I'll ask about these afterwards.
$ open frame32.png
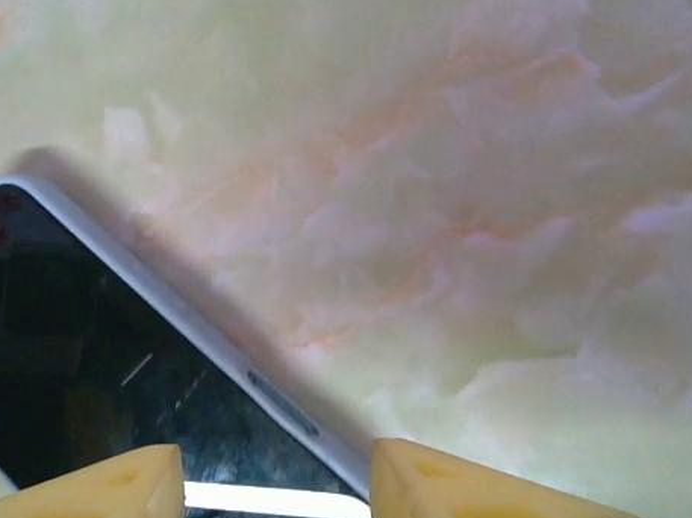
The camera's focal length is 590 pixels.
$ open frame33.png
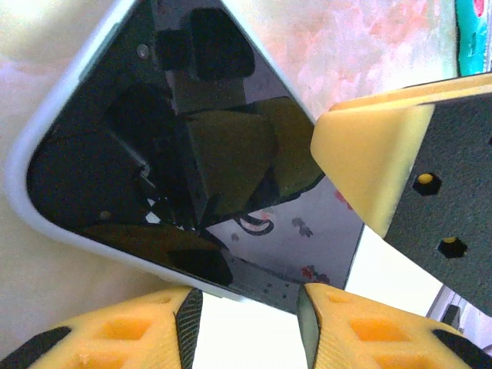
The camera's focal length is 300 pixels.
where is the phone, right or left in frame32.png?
Left
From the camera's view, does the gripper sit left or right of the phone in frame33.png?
Right
